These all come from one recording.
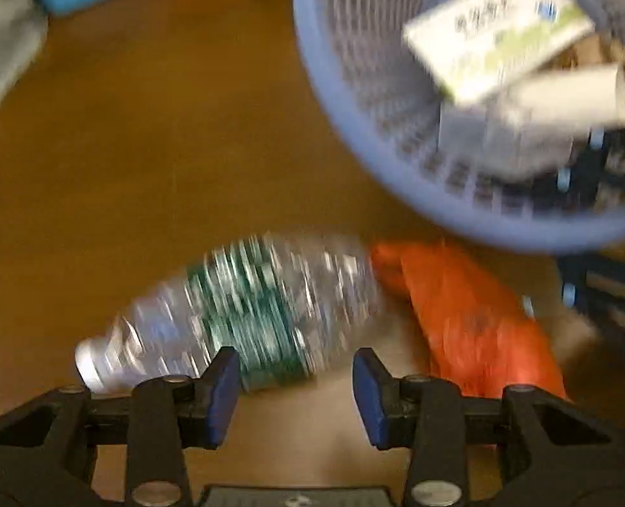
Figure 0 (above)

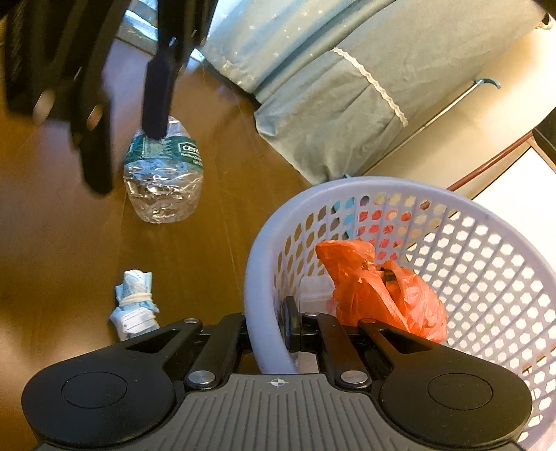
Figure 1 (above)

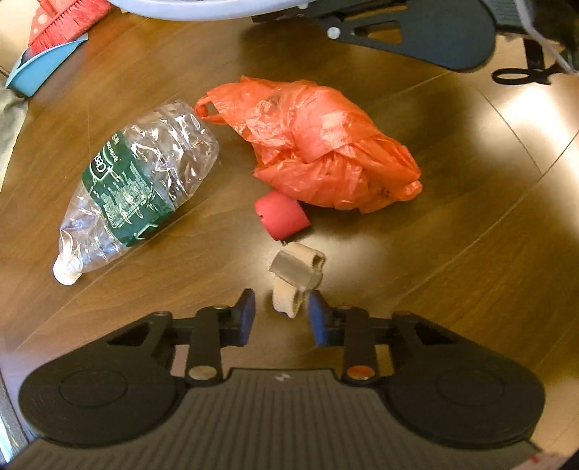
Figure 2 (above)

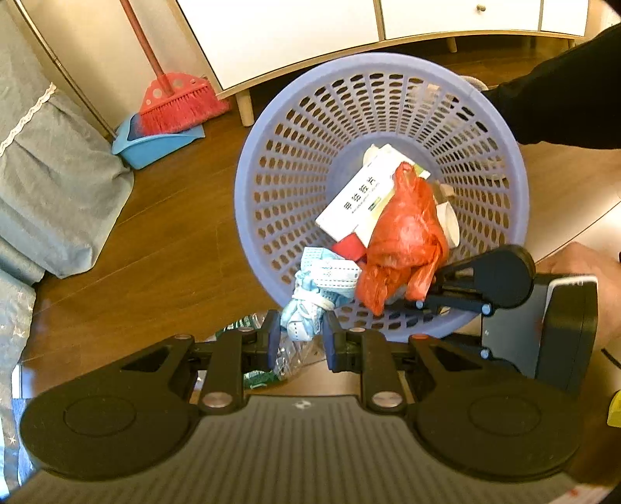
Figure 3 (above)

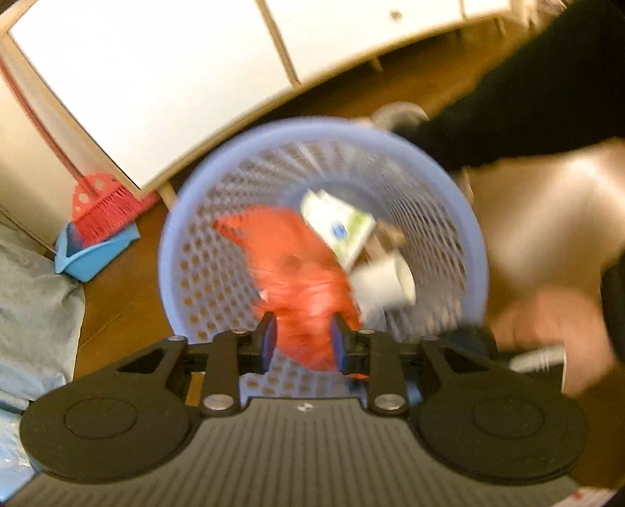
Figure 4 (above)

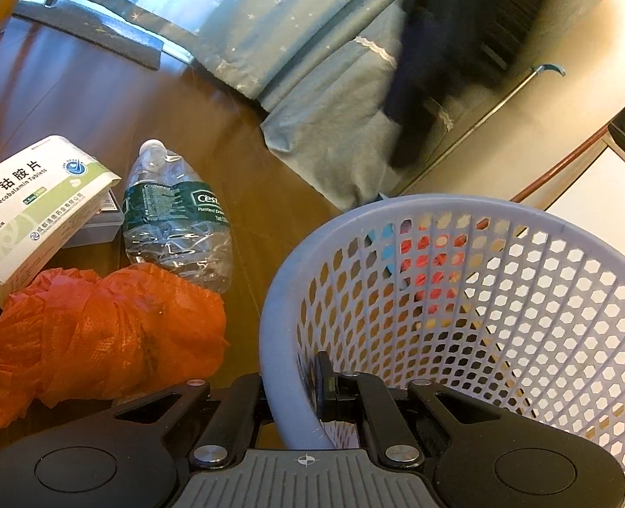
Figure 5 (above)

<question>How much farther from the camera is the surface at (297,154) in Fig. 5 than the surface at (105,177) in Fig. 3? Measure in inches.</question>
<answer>8.0 in</answer>
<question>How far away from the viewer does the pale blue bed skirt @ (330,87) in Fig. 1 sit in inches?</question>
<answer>26.0 in</answer>
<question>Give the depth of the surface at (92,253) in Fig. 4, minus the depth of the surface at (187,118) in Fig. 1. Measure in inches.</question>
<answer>4.5 in</answer>
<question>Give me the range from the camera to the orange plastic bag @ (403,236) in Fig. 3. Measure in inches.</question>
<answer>9.2 in</answer>
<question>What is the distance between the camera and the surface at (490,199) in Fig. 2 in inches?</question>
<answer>7.3 in</answer>
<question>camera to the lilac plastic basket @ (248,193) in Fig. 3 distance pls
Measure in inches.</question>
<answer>10.1 in</answer>
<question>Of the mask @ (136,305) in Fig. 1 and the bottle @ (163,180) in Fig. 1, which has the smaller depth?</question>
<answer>The mask</answer>
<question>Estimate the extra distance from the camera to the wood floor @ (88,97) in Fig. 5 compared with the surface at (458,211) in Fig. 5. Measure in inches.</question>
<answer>7.5 in</answer>
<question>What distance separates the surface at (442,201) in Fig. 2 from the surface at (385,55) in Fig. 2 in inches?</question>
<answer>6.6 in</answer>
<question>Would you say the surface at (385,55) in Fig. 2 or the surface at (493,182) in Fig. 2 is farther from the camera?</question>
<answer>The surface at (385,55) in Fig. 2</answer>
